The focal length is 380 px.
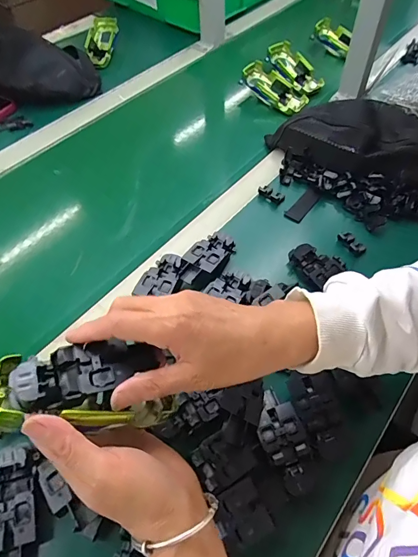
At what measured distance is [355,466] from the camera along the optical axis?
1.187 ft

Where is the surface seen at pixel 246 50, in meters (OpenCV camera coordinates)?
(0.080, -0.492, 0.804)

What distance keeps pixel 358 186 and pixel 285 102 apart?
0.26 metres

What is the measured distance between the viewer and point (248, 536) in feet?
1.07

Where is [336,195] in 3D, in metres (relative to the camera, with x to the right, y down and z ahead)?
(0.188, -0.123, 0.556)

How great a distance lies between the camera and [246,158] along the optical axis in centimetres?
68.3

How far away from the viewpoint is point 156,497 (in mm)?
255

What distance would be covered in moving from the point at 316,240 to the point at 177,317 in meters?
0.31

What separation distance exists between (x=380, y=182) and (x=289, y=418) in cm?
36.0

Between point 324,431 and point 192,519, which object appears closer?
point 192,519

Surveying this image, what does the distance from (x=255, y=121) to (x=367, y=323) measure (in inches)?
22.77

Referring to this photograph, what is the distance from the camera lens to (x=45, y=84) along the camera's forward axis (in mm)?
689

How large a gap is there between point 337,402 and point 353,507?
0.318 ft

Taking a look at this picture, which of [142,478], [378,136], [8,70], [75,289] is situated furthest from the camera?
[8,70]

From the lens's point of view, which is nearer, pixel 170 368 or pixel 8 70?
pixel 170 368

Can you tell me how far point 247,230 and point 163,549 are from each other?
14.77 inches

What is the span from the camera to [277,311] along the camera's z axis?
30.5 cm

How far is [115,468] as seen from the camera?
0.831 feet

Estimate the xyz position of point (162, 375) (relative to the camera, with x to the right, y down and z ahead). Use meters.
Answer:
(-0.033, 0.069, 0.279)

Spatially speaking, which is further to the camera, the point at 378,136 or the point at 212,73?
the point at 212,73

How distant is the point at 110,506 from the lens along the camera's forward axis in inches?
9.87

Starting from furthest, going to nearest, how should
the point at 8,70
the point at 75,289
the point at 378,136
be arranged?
the point at 8,70 > the point at 378,136 > the point at 75,289

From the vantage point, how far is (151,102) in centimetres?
100.1
